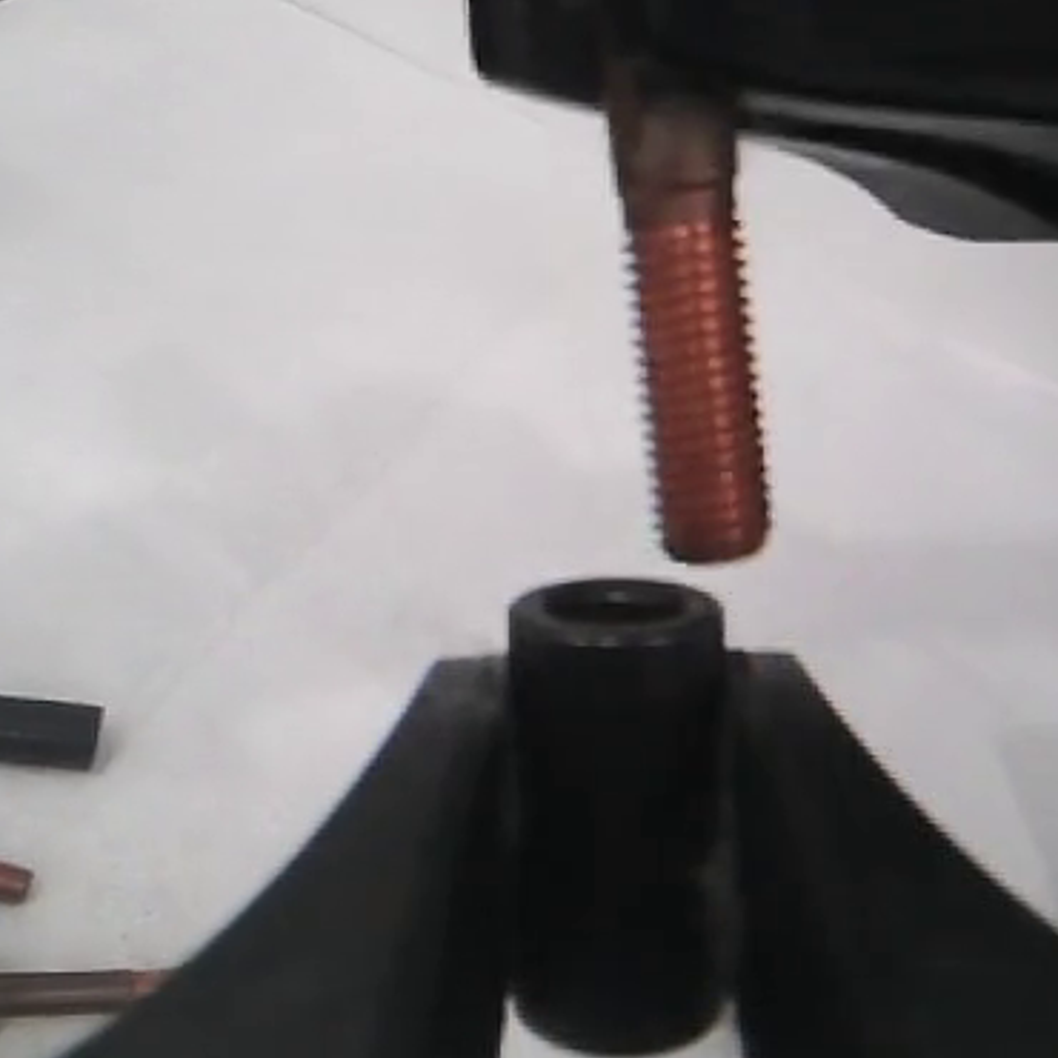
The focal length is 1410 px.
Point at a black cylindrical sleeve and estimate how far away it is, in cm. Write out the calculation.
Location: (616, 839)
Edge pixels: (619, 579), (619, 1056)
Apparent size = 1056 − 579 = 477 px
Actual size ≈ 3.6 cm
Distance = focal length × actual size / apparent size = 1410 × 3.6 / 477 = 10.6 cm
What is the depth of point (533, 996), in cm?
10.8
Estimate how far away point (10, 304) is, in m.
0.515
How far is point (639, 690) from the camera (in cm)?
10.4
